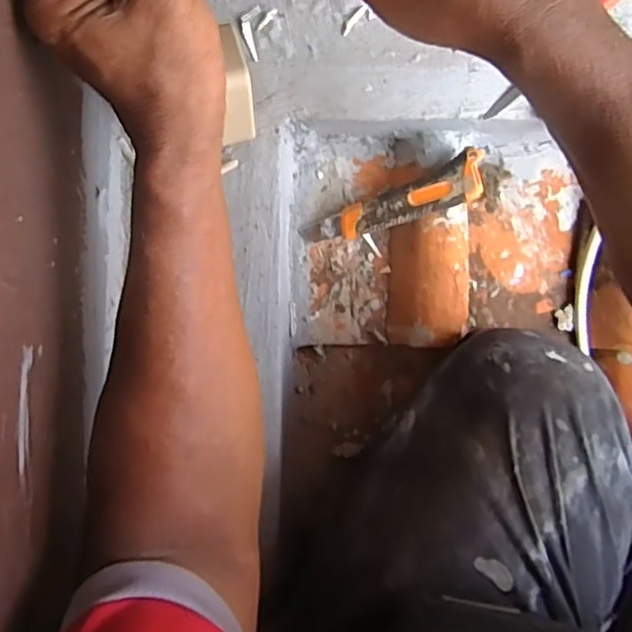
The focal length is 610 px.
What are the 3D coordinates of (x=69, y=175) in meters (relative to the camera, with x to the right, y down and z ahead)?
(-0.151, -0.086, 0.351)

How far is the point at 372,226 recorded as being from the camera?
1.803 feet

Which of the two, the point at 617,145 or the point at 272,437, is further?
the point at 272,437

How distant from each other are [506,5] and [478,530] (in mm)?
335

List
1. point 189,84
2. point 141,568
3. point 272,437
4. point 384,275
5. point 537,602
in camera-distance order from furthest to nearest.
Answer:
1. point 384,275
2. point 272,437
3. point 537,602
4. point 141,568
5. point 189,84

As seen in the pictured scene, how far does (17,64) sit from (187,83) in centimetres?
8.1

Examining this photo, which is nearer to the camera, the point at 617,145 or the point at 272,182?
the point at 617,145

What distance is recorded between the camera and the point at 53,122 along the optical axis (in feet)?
1.029

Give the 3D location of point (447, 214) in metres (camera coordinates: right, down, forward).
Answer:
(0.113, -0.094, 0.550)

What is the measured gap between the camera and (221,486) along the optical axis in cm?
34.3

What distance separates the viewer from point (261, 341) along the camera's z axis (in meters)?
0.508

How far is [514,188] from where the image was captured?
0.590 meters

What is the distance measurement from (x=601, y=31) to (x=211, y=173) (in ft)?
0.624

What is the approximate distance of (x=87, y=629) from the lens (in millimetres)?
286

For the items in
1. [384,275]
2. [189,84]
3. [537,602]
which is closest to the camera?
[189,84]

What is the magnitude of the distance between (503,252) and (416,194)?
117 millimetres

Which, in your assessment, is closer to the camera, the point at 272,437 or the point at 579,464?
the point at 579,464

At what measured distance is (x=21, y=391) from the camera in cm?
29.9

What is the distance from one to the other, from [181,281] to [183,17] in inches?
5.03

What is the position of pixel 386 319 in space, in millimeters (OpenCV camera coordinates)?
(61, -3, 590)

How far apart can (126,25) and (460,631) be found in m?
0.372

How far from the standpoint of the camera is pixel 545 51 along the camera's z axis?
26.8cm

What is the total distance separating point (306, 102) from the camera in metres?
0.482
